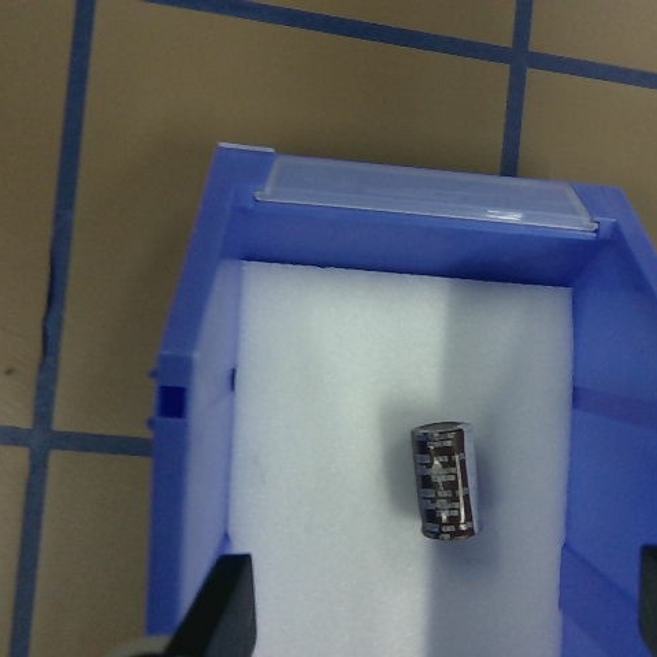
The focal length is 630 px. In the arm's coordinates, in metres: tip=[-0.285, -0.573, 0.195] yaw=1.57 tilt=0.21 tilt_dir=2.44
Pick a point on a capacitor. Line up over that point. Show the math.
Capacitor: at (444, 461)
Spot straight below the gripper: (375, 464)
Error right in the image ~ 0.031 m
Error up in the image ~ 0.003 m
Image right, in the arm's axes = (cos(yaw), sin(yaw)) = (cos(1.57), sin(1.57)) = (0.001, 1.000)
Image up, in the arm's axes = (-sin(yaw), cos(yaw)) = (-1.000, 0.001)
Move = error right * image right + error up * image up = 0.031 * (0.001, 1.000) + 0.003 * (-1.000, 0.001) = (-0.003, 0.031) m
Target = tip + move = (-0.285, -0.573) + (-0.003, 0.031) = (-0.288, -0.542) m
Length of the move = sqrt((-0.003)**2 + 0.031**2) = 0.031 m
Lined up to begin with (within 0.02 m)? 0.031 >= 0.02, so no
